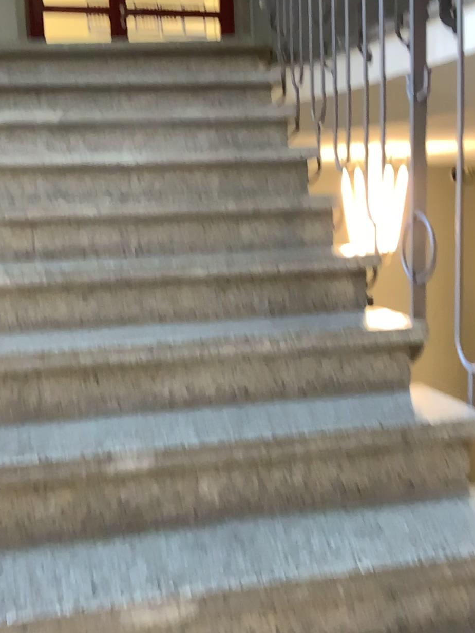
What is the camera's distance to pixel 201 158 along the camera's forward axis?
2.83m

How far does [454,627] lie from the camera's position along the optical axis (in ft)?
4.92

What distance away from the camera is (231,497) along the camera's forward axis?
1.71 meters

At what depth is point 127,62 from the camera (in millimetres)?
3478

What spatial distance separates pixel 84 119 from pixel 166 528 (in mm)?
1839

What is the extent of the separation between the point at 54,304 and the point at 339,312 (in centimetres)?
76

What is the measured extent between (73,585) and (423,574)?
62 centimetres

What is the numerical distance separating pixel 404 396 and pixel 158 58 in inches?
84.9

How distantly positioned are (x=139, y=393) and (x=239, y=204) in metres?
0.84

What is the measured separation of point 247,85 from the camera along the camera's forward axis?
331 cm

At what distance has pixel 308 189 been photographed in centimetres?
262

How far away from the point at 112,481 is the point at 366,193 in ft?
3.78

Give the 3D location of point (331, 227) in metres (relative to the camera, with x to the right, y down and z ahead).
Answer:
(0.28, -0.26, 2.43)

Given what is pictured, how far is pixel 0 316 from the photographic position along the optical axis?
85.9 inches

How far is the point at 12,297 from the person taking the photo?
2.18 meters

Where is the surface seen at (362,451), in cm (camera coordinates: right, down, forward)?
(27, 29, 176)

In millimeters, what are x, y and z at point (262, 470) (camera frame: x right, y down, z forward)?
(52, 324, 1727)

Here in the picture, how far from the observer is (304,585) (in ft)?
4.74

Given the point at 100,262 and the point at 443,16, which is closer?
the point at 100,262
